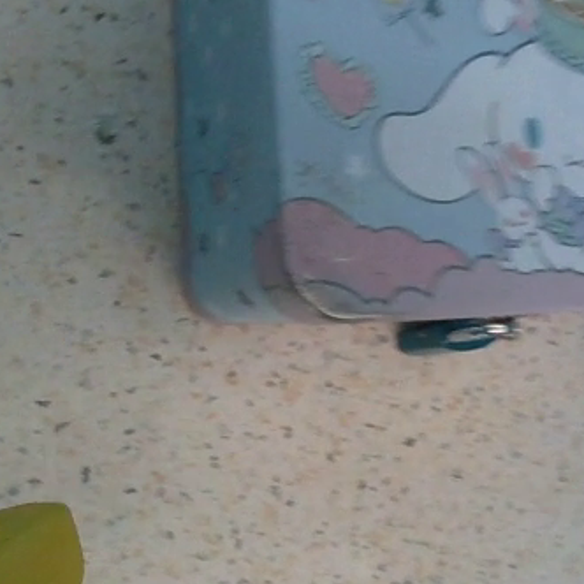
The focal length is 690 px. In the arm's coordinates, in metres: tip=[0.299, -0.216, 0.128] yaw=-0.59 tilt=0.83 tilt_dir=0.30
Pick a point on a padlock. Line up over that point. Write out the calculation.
Padlock: at (454, 333)
Where the gripper would land: (146, 463)
Gap right in the image ≈ 0.083 m
Gap up in the image ≈ 0.038 m
Image right, in the arm's axes = (cos(yaw), sin(yaw)) = (cos(-0.59), sin(-0.59)) = (0.831, -0.556)
Image up, in the arm's axes = (-sin(yaw), cos(yaw)) = (0.556, 0.831)
Move = gap right × image right + gap up × image up = 0.083 × (0.831, -0.556) + 0.038 × (0.556, 0.831) = (0.090, -0.015) m
Target = tip + move = (0.299, -0.216) + (0.090, -0.015) = (0.389, -0.231) m
Length of the move = √(0.090² + (-0.015)²) = 0.091 m
Already lined up (within 0.02 m)? 0.091 ≥ 0.02, so no
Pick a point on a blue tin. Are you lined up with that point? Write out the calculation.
Blue tin: at (516, 169)
Where the gripper would land: (146, 463)
Gap right in the image ≈ 0.066 m
Gap up in the image ≈ 0.074 m
Image right, in the arm's axes = (cos(yaw), sin(yaw)) = (cos(-0.59), sin(-0.59)) = (0.831, -0.556)
Image up, in the arm's axes = (-sin(yaw), cos(yaw)) = (0.556, 0.831)
Move = gap right × image right + gap up × image up = 0.066 × (0.831, -0.556) + 0.074 × (0.556, 0.831) = (0.096, 0.025) m
Target = tip + move = (0.299, -0.216) + (0.096, 0.025) = (0.395, -0.191) m
Length of the move = √(0.096² + 0.025²) = 0.099 m
Lined up (within 0.02 m)? 0.099 ≥ 0.02, so no
